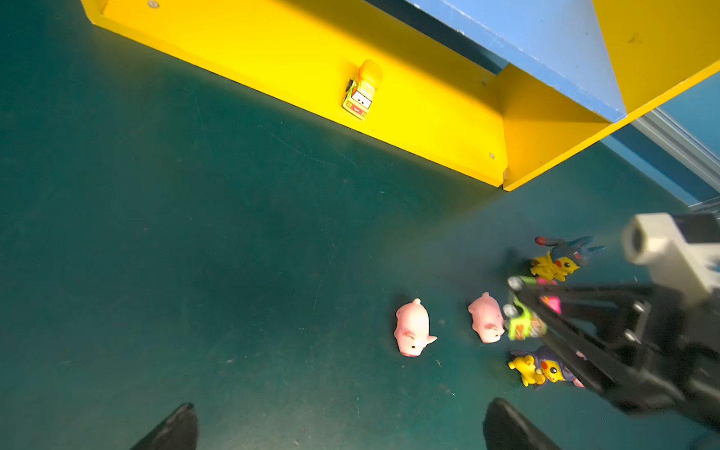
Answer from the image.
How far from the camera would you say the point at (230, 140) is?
10.6 inches

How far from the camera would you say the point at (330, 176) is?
12.0 inches

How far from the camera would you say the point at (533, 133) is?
15.8 inches

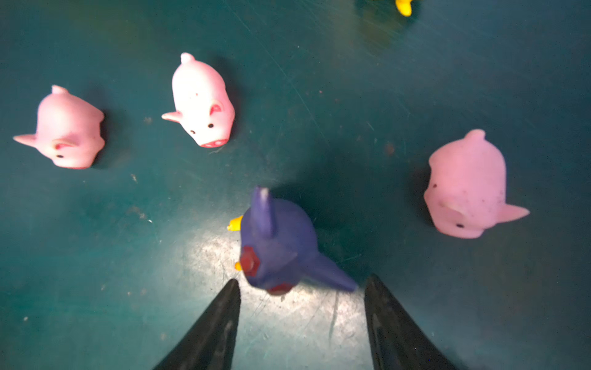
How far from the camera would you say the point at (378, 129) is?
5.0 inches

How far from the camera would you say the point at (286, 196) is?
5.2 inches

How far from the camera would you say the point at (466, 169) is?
3.9 inches

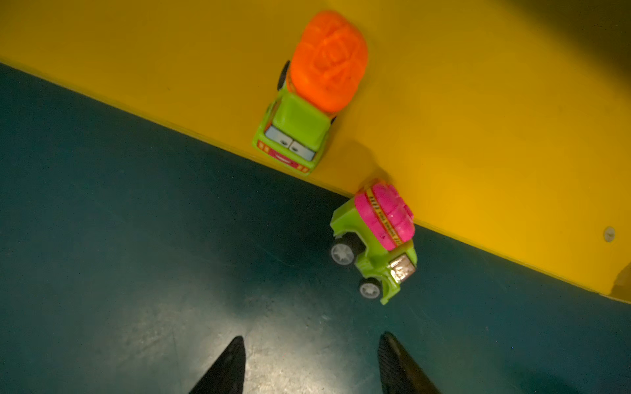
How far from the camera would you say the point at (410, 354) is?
5.4 inches

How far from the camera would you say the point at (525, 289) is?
5.8 inches

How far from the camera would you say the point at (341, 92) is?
3.1 inches

